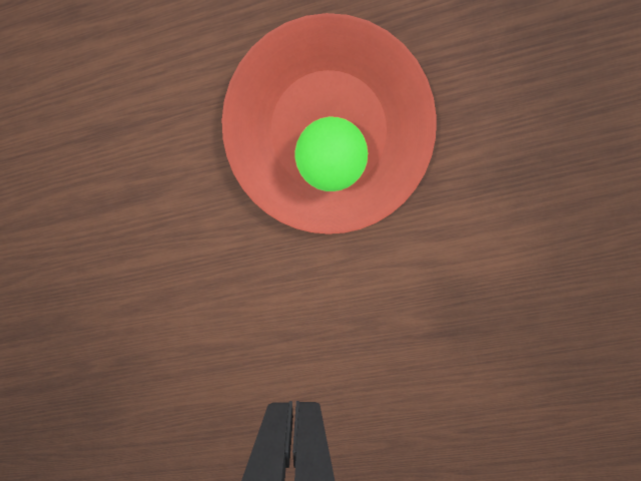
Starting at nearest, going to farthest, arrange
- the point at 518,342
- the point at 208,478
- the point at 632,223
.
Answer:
the point at 632,223, the point at 518,342, the point at 208,478

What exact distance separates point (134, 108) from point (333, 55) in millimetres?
203

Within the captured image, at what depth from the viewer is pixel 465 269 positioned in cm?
42.7

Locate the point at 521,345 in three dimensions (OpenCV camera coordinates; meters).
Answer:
(0.259, 0.135, 0.473)

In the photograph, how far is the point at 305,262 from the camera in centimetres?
43.5

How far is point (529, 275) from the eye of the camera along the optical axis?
1.398 ft

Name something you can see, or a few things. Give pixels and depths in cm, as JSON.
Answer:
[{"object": "ball", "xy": [331, 153], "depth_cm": 30.6}, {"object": "plate", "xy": [322, 85], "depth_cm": 34.3}]

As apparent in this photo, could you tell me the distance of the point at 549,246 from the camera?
408mm

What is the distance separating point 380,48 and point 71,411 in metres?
0.676

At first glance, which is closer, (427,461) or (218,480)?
(427,461)

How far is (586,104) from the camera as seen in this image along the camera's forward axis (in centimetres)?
34.2

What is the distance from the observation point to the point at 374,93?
0.344m

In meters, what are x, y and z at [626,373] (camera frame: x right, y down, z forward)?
(0.404, 0.175, 0.484)

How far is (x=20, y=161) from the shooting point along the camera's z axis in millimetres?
398

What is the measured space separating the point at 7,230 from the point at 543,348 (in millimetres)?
679

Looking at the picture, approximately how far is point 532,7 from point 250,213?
12.71 inches

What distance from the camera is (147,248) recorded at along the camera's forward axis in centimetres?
43.8

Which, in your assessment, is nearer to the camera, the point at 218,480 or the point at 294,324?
the point at 294,324
